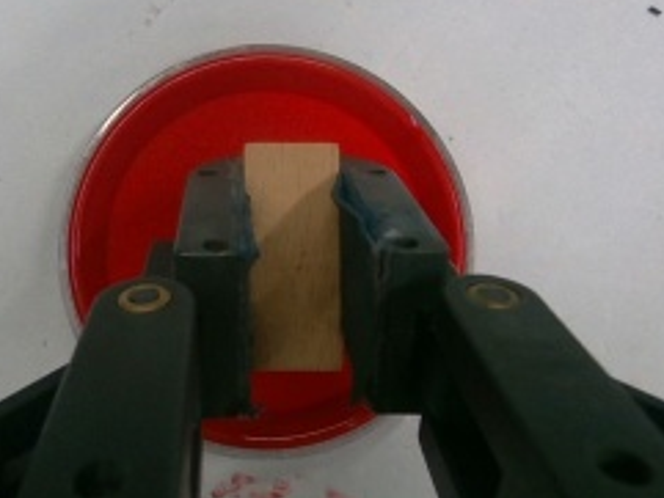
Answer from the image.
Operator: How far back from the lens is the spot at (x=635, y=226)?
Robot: 13.8 centimetres from the camera.
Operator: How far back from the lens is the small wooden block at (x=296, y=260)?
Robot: 10.1 centimetres from the camera.
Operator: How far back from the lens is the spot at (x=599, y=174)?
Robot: 13.8 centimetres from the camera.
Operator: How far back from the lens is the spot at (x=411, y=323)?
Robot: 8.5 centimetres from the camera.
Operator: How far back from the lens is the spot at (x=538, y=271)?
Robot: 13.5 centimetres from the camera.
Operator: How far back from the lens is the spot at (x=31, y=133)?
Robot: 12.4 centimetres from the camera.
